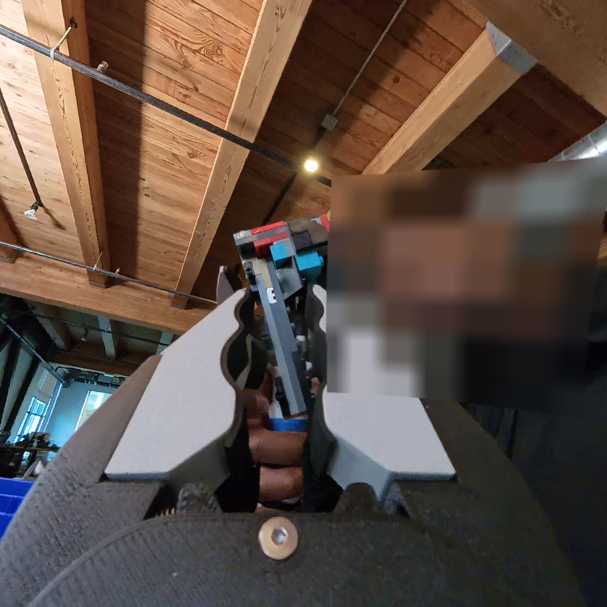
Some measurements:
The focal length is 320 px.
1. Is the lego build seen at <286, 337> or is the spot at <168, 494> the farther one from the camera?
It would be the lego build seen at <286, 337>.
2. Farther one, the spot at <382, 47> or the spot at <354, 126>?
I think the spot at <354, 126>.
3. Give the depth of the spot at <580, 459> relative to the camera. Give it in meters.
Looks like 0.242 meters.
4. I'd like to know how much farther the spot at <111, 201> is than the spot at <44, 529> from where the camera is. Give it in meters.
3.424 meters farther.
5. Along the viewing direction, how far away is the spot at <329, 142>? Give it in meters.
About 2.740 meters.
